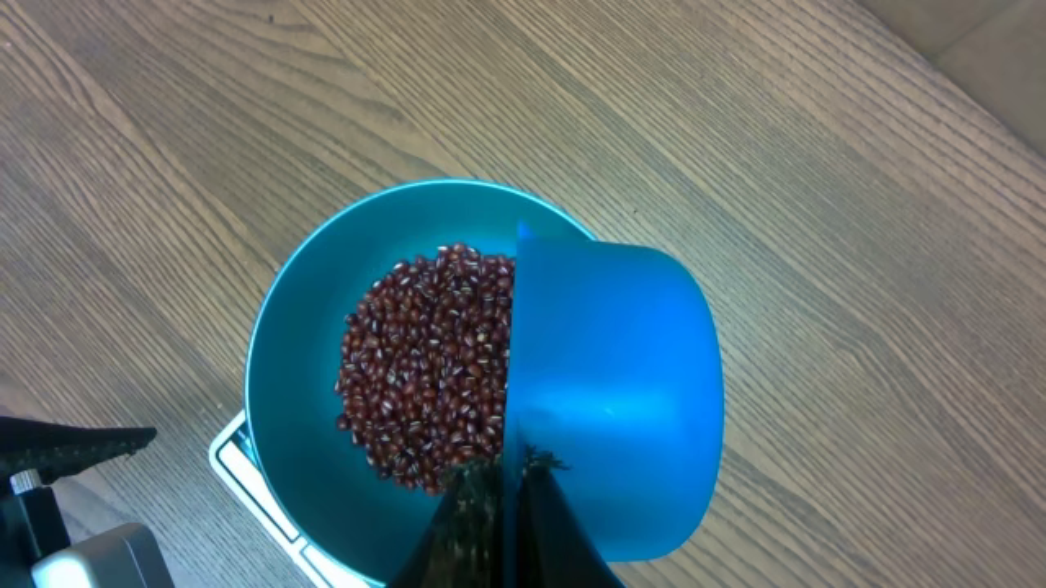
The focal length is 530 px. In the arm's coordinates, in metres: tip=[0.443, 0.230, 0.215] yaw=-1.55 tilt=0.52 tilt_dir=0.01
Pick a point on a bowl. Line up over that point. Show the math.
Bowl: pixel (362, 516)
Spot straight below the gripper: (517, 385)
Gap right in the picture ≈ -0.069 m
Gap up in the picture ≈ -0.054 m
Picture right, in the arm's axes = (cos(yaw), sin(yaw)) = (cos(-1.55), sin(-1.55)) = (0.021, -1.000)
Picture up, in the arm's axes = (-sin(yaw), cos(yaw)) = (1.000, 0.021)
Move = gap right · picture right + gap up · picture up = -0.069 · (0.021, -1.000) + (-0.054) · (1.000, 0.021) = (-0.055, 0.068) m
Goal = tip + move = (0.443, 0.230) + (-0.055, 0.068) = (0.388, 0.298) m
Distance to move = √((-0.055)² + 0.068²) = 0.087 m
Already lined up (within 0.02 m)? 0.087 ≥ 0.02, so no
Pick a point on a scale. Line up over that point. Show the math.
Scale: pixel (231, 451)
Spot straight below the gripper: (517, 385)
Gap right in the picture ≈ -0.162 m
Gap up in the picture ≈ -0.038 m
Picture right, in the arm's axes = (cos(yaw), sin(yaw)) = (cos(-1.55), sin(-1.55)) = (0.021, -1.000)
Picture up, in the arm's axes = (-sin(yaw), cos(yaw)) = (1.000, 0.021)
Move = gap right · picture right + gap up · picture up = -0.162 · (0.021, -1.000) + (-0.038) · (1.000, 0.021) = (-0.041, 0.161) m
Goal = tip + move = (0.443, 0.230) + (-0.041, 0.161) = (0.402, 0.391) m
Distance to move = √((-0.041)² + 0.161²) = 0.166 m
Already lined up (within 0.02 m)? 0.166 ≥ 0.02, so no
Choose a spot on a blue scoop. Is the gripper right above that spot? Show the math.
Blue scoop: pixel (615, 368)
Spot straight below the gripper: (517, 385)
Gap right in the picture ≈ 0.016 m
Gap up in the picture ≈ 0.022 m
Picture right, in the arm's axes = (cos(yaw), sin(yaw)) = (cos(-1.55), sin(-1.55)) = (0.021, -1.000)
Picture up, in the arm's axes = (-sin(yaw), cos(yaw)) = (1.000, 0.021)
Move = gap right · picture right + gap up · picture up = 0.016 · (0.021, -1.000) + 0.022 · (1.000, 0.021) = (0.022, -0.016) m
Goal = tip + move = (0.443, 0.230) + (0.022, -0.016) = (0.465, 0.214) m
Distance to move = √(0.022² + (-0.016)²) = 0.027 m
Lined up (within 0.02 m)? 0.027 ≥ 0.02, so no
